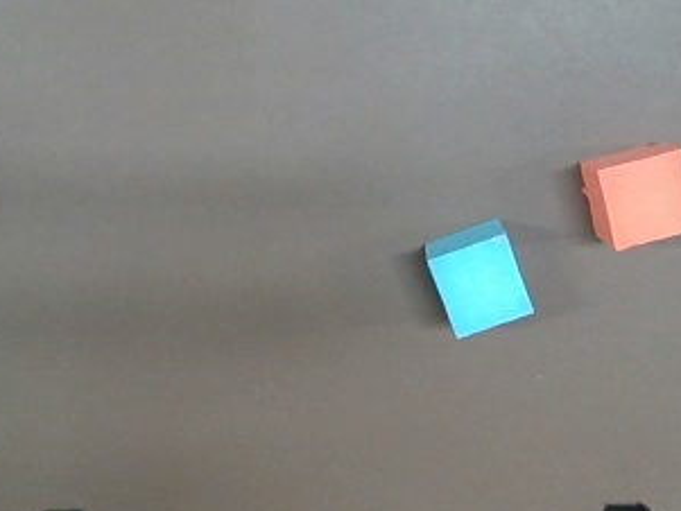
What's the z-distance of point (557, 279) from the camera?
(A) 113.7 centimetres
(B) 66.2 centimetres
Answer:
B
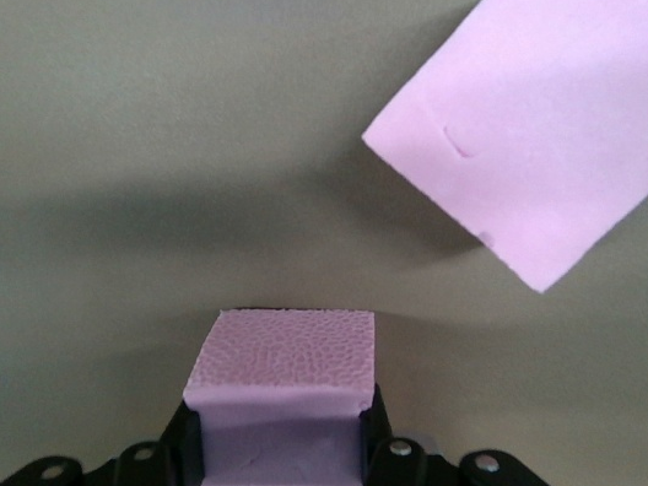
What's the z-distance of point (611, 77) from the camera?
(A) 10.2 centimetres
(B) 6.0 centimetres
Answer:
A
